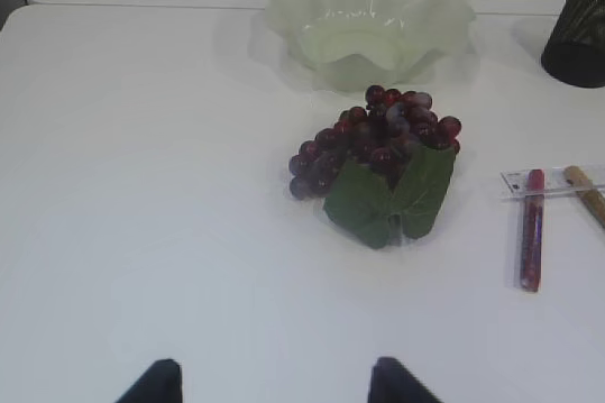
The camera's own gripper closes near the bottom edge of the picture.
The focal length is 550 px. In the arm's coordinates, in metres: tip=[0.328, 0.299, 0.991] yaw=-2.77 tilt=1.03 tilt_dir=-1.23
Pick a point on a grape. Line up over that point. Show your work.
Grape: pixel (377, 139)
Going straight down, the gripper lands: below the picture
Offset right in the picture ≈ 0.102 m
Offset up in the picture ≈ 0.321 m
Picture right, in the arm's axes = (cos(yaw), sin(yaw)) = (cos(-2.77), sin(-2.77)) = (-0.932, -0.363)
Picture up, in the arm's axes = (-sin(yaw), cos(yaw)) = (0.363, -0.932)
Move = offset right * picture right + offset up * picture up = 0.102 * (-0.932, -0.363) + 0.321 * (0.363, -0.932) = (0.021, -0.336) m
Target = tip + move = (0.328, 0.299) + (0.021, -0.336) = (0.349, -0.037) m
Length of the move = sqrt(0.021^2 + (-0.336)^2) = 0.337 m
Lined up before moving (within 0.02 m)? 0.337 >= 0.02, so no
